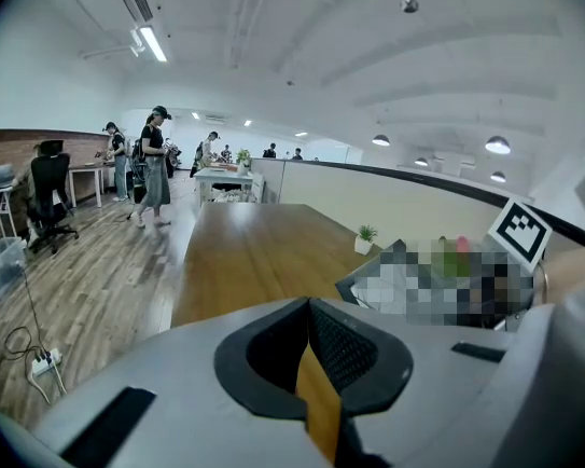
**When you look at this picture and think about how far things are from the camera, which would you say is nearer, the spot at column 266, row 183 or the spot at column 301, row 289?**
spot at column 301, row 289

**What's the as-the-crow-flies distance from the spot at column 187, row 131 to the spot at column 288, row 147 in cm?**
364

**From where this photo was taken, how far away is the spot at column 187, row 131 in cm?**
447

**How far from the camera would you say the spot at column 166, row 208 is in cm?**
253

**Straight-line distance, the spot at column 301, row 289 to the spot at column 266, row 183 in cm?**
170

